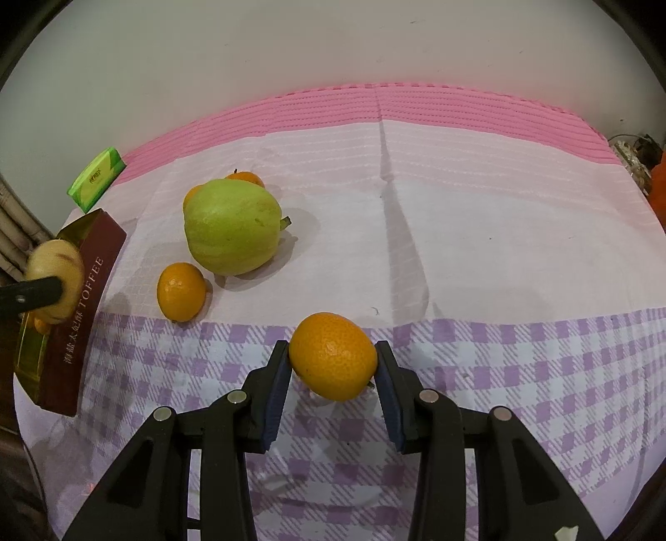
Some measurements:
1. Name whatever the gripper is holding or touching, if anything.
An orange citrus fruit
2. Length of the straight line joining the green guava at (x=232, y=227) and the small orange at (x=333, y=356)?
88 mm
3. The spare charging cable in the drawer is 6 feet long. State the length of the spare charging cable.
6 feet
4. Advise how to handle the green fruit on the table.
Grip it gently around its widest part so that the skin isn't bruised.
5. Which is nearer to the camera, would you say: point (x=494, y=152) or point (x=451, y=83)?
point (x=494, y=152)
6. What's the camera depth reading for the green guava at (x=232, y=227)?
131 mm
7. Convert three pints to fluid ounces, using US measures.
Three US pints are 48 US fluid ounces.
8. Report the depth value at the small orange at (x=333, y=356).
94 mm
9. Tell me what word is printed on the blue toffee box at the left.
The box isn't blue but dark brown or maroon, and it has the word TOFFEE on it.
